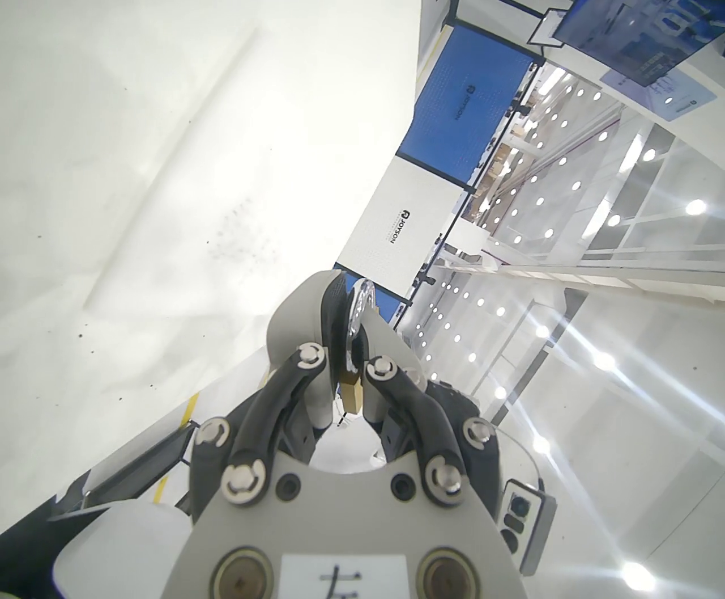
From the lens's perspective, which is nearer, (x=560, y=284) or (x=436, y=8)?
(x=436, y=8)

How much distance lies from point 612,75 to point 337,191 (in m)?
3.94

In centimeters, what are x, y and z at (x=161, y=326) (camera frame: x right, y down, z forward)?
(-16.4, 2.2, 22.8)

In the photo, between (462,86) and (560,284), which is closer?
(462,86)

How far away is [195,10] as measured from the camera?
0.375ft

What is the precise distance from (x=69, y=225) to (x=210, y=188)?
8.8 centimetres

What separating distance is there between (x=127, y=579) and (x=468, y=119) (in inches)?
148.88

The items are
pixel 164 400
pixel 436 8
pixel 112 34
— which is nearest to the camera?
pixel 112 34

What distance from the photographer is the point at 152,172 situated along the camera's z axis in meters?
0.14

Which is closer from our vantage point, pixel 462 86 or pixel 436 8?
pixel 436 8

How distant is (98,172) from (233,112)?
91mm

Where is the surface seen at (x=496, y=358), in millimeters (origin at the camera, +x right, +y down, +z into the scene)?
(4722, 1888, 8757)

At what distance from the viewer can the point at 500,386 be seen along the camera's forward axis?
839.3cm

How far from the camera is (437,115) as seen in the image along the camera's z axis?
2.91 metres

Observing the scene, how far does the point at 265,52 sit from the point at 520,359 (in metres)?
9.66

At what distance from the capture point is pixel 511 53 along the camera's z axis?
2.63 metres

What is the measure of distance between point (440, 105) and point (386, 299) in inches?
88.67

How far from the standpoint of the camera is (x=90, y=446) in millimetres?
223

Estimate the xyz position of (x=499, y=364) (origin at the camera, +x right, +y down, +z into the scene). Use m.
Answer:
(4.750, 2.064, 8.631)

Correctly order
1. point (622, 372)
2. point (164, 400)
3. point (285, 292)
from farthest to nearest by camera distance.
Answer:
point (622, 372) → point (285, 292) → point (164, 400)

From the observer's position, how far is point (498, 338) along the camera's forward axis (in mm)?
8833

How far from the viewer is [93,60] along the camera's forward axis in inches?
3.64

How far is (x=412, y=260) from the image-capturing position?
3.22m
